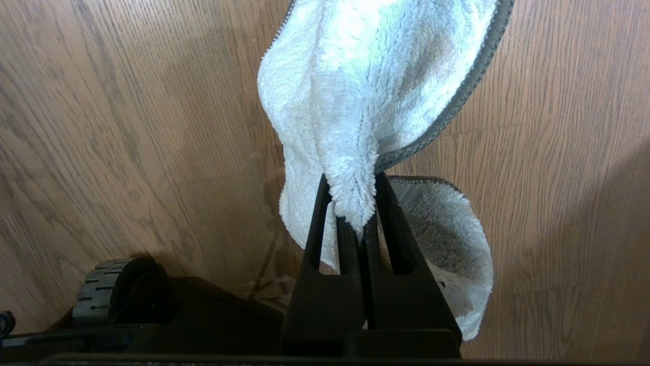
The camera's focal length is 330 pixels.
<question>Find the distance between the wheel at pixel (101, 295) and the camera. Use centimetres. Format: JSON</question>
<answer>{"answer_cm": 43.0}</answer>
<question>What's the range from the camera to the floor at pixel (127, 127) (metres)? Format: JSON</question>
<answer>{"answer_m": 0.449}</answer>
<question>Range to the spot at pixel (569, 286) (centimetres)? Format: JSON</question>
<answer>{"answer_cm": 61.8}</answer>
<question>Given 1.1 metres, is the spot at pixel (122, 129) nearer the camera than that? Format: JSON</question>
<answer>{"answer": true}</answer>
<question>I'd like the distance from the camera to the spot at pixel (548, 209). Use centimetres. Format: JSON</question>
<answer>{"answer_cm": 54.9}</answer>
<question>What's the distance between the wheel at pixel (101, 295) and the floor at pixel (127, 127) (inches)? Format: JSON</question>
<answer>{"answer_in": 9.0}</answer>
